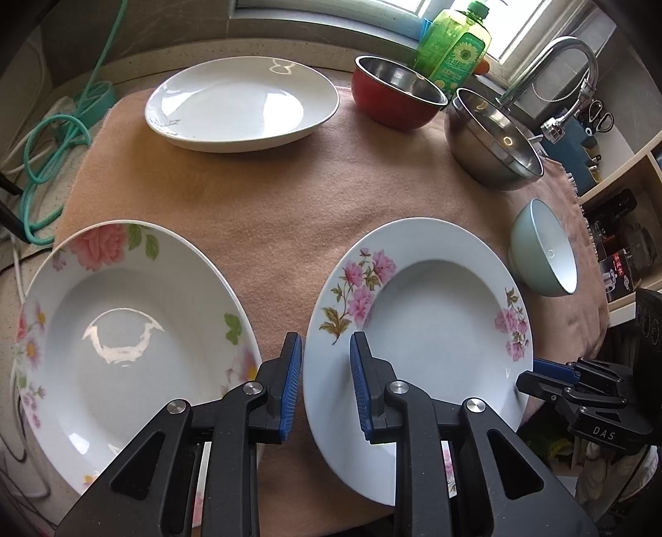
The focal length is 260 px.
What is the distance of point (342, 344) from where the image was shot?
0.13 meters

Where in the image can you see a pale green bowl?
[545, 248]

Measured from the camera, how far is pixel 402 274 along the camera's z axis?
0.16 meters

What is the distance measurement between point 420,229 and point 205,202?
152 mm

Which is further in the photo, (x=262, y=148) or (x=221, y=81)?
(x=221, y=81)

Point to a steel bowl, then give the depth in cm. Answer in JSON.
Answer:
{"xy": [492, 140], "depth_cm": 18.5}

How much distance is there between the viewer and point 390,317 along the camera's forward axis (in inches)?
6.16

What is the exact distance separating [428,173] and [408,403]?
0.23 meters

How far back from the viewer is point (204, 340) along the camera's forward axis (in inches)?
4.68

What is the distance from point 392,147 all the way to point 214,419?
26.3 centimetres

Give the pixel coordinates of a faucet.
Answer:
[535,67]

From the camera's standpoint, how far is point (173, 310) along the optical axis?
0.402 ft

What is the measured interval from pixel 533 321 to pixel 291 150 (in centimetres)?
30.9

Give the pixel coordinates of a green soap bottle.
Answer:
(455, 41)

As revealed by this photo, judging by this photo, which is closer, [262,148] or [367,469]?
[367,469]

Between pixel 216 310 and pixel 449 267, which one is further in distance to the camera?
pixel 449 267

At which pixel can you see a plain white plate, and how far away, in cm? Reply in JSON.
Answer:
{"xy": [244, 103], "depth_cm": 20.6}

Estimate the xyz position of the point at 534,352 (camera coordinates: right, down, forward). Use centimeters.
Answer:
(23.1, 8.7, 20.2)

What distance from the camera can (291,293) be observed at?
0.16m

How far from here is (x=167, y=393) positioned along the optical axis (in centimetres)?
11.3

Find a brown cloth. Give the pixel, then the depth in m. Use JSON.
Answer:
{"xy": [289, 194], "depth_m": 0.179}

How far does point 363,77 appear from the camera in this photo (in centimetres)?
19.7

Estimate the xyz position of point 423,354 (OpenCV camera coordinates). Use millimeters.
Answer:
(66, 55, 159)
